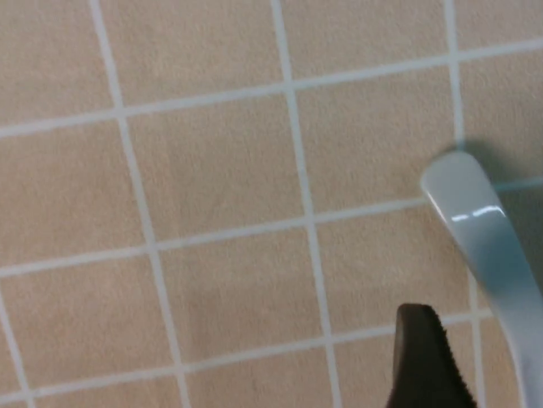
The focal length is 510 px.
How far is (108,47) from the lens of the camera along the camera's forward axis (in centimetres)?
14.1

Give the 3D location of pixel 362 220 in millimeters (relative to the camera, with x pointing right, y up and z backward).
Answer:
(27, -5, -151)

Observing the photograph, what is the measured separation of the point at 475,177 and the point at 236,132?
7.0cm

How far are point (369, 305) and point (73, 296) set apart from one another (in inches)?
3.48

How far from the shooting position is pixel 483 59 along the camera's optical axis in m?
0.141

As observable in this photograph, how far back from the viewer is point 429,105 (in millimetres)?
144

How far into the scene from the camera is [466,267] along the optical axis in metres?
0.154

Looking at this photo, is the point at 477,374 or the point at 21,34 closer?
the point at 21,34

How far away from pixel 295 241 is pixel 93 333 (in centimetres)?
6.7

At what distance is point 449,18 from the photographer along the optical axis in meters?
0.139

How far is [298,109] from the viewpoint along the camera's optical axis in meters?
0.144

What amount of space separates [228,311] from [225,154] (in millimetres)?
48

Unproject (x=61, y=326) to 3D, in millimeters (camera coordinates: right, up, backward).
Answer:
(-62, -36, -157)

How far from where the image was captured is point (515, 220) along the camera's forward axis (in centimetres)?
15.1

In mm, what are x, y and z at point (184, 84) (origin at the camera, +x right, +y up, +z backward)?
(-24, 33, -143)

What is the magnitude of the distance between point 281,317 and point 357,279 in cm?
2.6

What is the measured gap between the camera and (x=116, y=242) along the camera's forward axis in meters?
0.152

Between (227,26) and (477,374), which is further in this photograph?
(477,374)

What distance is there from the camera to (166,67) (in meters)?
0.142
